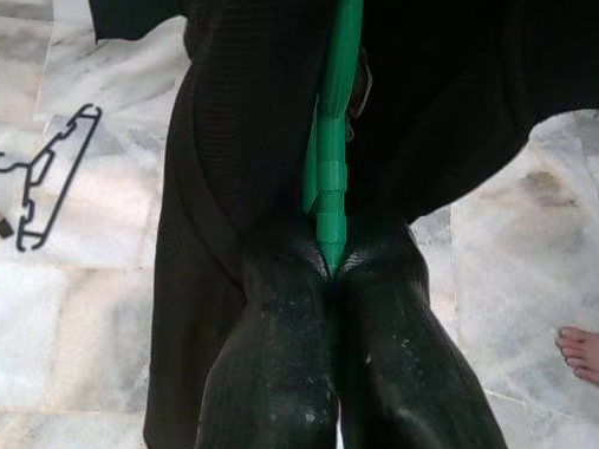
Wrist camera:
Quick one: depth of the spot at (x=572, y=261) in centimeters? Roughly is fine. The depth is 91 centimeters.
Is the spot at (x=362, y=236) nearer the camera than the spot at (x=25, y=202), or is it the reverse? The spot at (x=362, y=236) sits closer.
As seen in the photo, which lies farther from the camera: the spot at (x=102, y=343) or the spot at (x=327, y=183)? The spot at (x=102, y=343) is more distant.
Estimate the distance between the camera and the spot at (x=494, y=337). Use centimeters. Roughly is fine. 83 centimeters.
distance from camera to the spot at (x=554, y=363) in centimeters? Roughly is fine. Somewhere near 82 centimeters.
